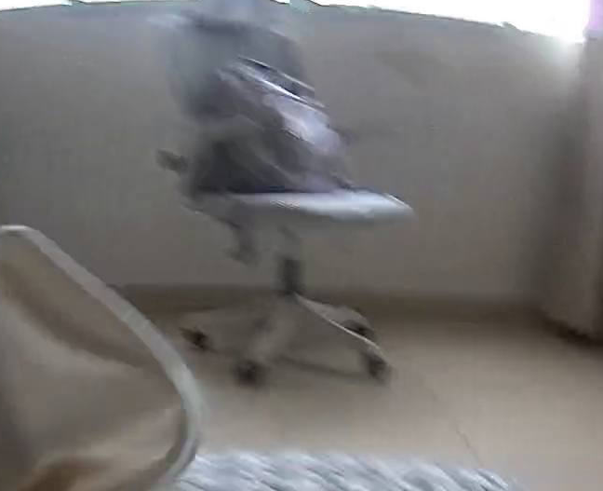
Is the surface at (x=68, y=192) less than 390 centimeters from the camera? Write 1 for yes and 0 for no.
1
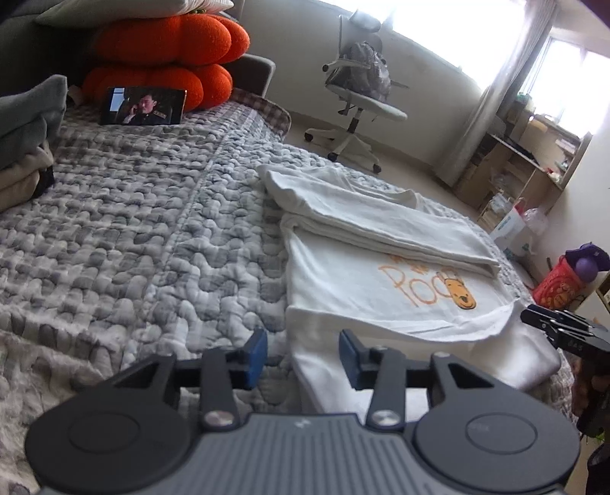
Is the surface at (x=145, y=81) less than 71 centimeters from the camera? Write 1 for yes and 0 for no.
1
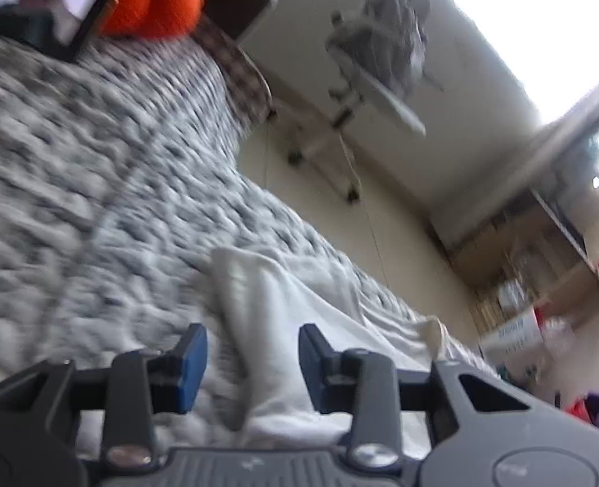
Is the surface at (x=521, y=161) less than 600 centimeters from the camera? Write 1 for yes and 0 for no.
1
